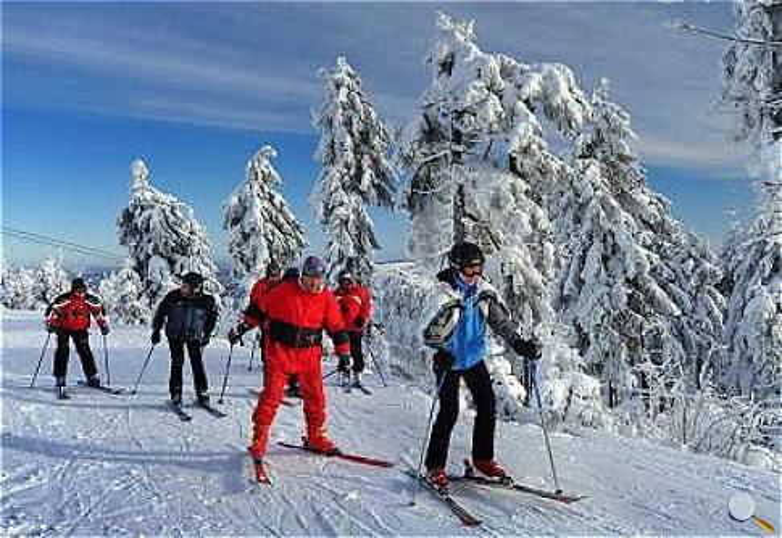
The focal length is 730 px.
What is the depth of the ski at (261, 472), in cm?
727.9
